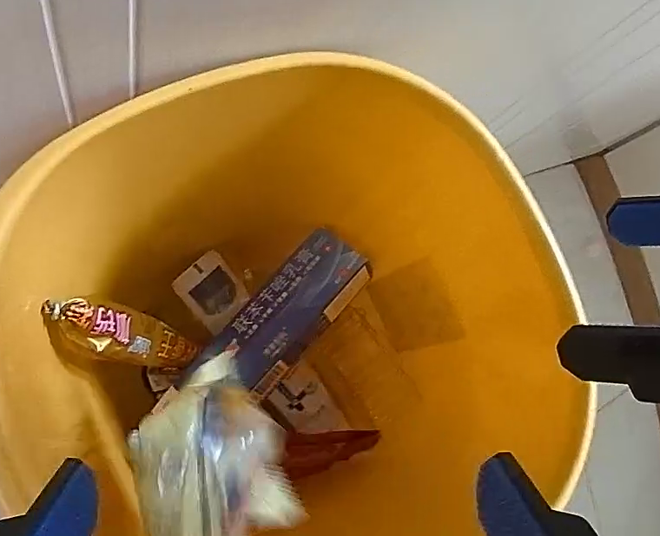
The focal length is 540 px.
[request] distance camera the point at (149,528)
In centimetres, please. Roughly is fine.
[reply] It's roughly 16 centimetres from the lens.
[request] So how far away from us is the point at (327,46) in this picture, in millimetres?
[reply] Looks like 199 millimetres.
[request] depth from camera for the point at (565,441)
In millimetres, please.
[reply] Estimated at 193 millimetres.
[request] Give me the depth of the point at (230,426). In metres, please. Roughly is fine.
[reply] It's 0.17 metres away.
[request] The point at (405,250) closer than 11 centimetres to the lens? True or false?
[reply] False.
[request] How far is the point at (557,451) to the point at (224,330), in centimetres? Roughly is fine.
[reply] ~20 centimetres
